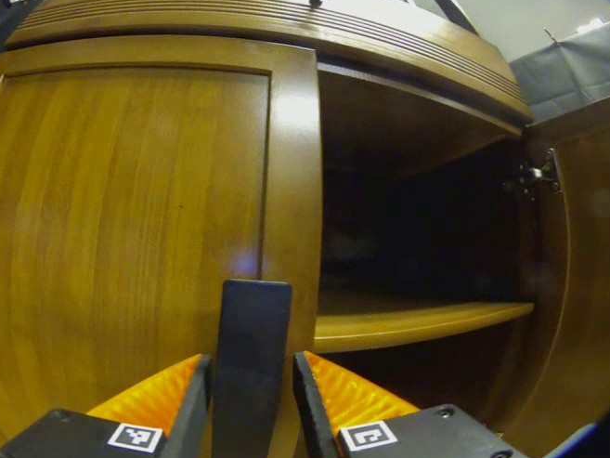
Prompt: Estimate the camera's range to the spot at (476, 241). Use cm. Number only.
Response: 34.2

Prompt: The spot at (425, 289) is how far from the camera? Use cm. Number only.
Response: 41.9

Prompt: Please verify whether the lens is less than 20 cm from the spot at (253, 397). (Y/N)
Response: Y

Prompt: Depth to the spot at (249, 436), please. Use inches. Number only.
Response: 4.3

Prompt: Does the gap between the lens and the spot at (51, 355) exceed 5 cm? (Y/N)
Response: Y

